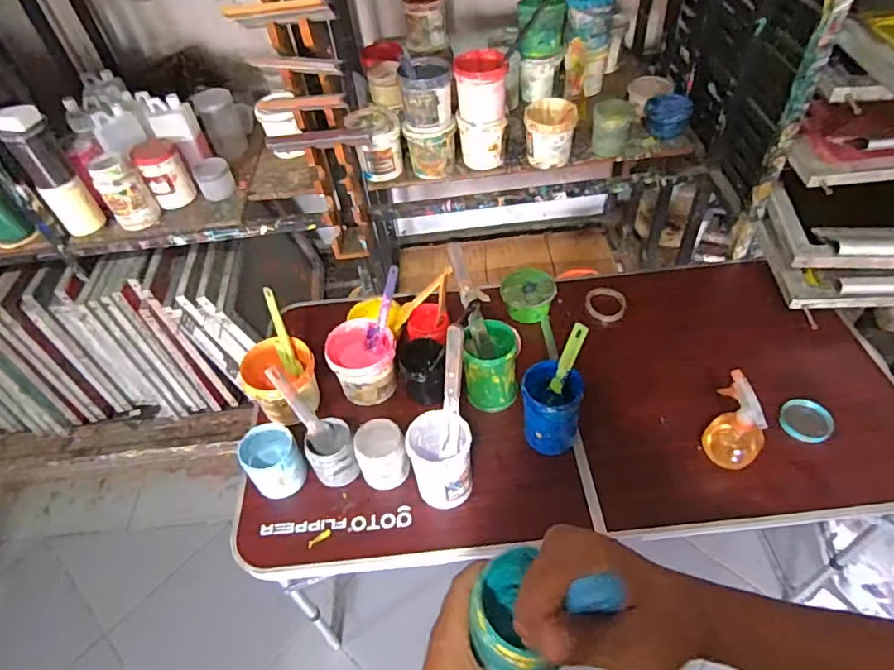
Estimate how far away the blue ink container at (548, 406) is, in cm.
94.1
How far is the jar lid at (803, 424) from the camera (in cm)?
95.1
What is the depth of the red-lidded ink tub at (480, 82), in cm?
129.0
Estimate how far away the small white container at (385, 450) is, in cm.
92.7
